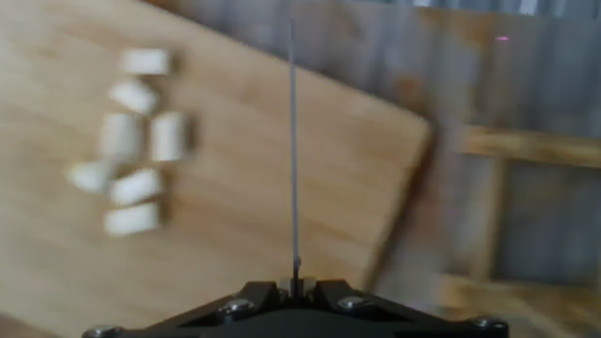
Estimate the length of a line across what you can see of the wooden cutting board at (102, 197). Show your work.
Real size ≈ 23.6 cm
Edge pixels: (49, 330), (175, 17)
Size in the image = √((175 - 49)² + (330 - 17)²) = 337 px
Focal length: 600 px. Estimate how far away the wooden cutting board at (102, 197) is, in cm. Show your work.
Distance = focal length × real size / size in the image = 600 × 23.6 / 337 = 42.0 cm
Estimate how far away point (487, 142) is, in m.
0.434
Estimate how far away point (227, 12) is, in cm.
43.9
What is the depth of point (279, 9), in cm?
44.0
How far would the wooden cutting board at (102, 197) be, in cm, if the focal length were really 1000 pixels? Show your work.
Distance = focal length × real size / size in the image = 1000 × 23.6 / 337 = 70.0 cm
